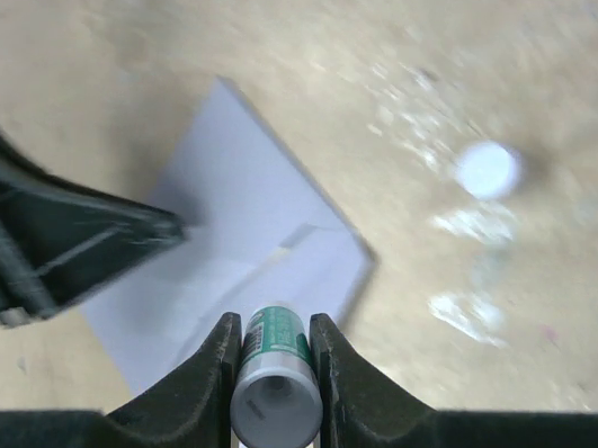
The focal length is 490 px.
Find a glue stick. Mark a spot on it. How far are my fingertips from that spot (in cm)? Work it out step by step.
Where the fingertips would meet: pixel (276, 357), depth ≈ 14.8 cm
Glue stick: pixel (277, 383), depth ≈ 10.5 cm
Ahead = object depth − fingertip depth = 10.5 − 14.8 = -4.3 cm
Right of the fingertips ≈ 0.1 cm
Down from the fingertips ≈ -0.2 cm
Straight-line distance = √(ahead² + right² + down²) = √((-4.3)² + 0.1² + (-0.2)²) = 4.3 cm
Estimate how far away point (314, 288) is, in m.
0.251
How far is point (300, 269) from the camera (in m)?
0.255
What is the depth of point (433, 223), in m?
0.210
